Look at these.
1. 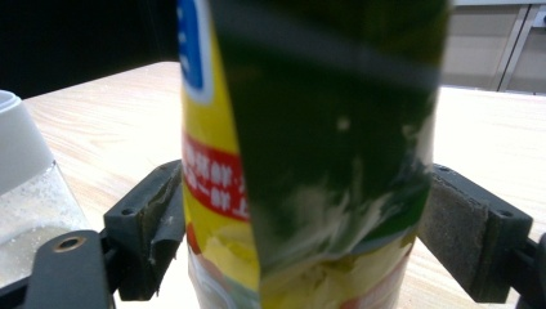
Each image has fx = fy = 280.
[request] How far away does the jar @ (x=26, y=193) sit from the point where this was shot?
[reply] Around 137mm.
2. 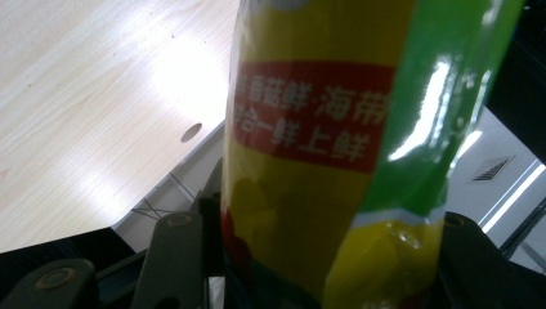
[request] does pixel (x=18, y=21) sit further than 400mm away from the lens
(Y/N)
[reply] N.
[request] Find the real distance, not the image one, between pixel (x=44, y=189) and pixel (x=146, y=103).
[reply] Around 160mm.
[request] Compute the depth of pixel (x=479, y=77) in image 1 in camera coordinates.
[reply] Around 1360mm.
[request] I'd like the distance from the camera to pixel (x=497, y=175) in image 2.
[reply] Around 2267mm.
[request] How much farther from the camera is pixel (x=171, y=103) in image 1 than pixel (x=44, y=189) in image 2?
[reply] 112mm.
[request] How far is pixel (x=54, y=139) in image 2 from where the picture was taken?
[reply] Around 278mm.
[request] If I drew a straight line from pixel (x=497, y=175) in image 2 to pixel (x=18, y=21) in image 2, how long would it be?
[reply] Around 2904mm.
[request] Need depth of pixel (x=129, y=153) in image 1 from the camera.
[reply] Around 316mm.
